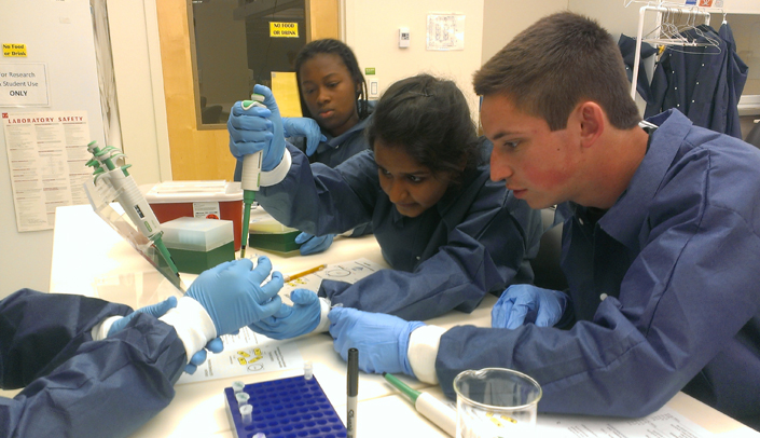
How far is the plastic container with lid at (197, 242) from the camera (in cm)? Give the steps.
Opposite edges: (162, 240), (234, 240)
Physical span parallel to the image plane ≈ 18.0 cm
Apparent span = 234 - 162 = 72 px
Focal length ≈ 520 px
Depth = focal length * physical span / apparent span = 520 * 18.0 / 72 = 130.0 cm
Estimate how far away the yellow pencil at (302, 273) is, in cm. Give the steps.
Opposite edges: (284, 280), (326, 266)
Physical span parallel to the image plane ≈ 11.2 cm
Apparent span = sqrt((326 - 284)^2 + (280 - 266)^2) = 44 px
Depth = focal length * physical span / apparent span = 520 * 11.2 / 44 = 132.4 cm
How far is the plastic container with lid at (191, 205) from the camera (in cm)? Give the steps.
Opposite edges: (143, 195), (243, 195)
Physical span parallel to the image plane ≈ 26.9 cm
Apparent span = 243 - 143 = 100 px
Depth = focal length * physical span / apparent span = 520 * 26.9 / 100 = 139.9 cm
